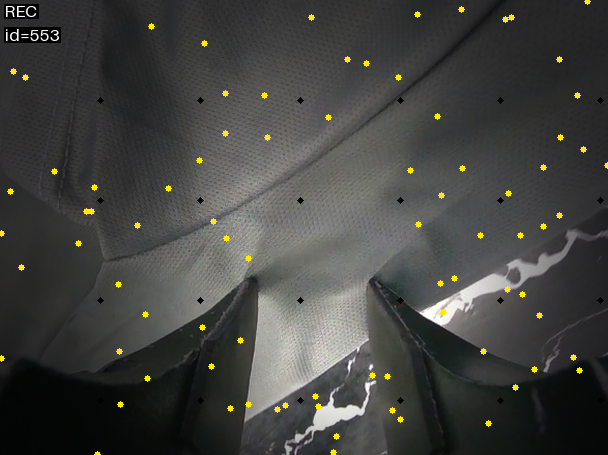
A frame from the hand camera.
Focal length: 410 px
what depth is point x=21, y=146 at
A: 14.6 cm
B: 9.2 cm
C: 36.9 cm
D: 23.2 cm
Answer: A: 14.6 cm
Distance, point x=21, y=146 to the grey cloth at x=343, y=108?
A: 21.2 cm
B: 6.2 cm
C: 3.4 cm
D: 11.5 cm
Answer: D: 11.5 cm
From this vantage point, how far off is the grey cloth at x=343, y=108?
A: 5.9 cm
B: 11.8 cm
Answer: B: 11.8 cm
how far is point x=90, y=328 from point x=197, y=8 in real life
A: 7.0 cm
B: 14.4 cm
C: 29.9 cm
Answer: B: 14.4 cm
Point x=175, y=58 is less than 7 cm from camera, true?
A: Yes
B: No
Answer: B: No
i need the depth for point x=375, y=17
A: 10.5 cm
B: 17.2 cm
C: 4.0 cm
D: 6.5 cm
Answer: A: 10.5 cm
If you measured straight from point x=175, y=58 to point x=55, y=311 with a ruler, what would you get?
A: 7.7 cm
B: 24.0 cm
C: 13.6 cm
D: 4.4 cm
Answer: C: 13.6 cm
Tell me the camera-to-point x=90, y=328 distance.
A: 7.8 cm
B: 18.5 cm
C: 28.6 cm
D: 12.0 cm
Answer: B: 18.5 cm
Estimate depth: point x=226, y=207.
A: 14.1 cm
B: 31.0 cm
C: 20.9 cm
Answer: A: 14.1 cm
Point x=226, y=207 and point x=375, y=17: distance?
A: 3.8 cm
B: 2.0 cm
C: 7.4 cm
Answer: C: 7.4 cm
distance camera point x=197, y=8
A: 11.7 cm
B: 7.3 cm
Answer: A: 11.7 cm
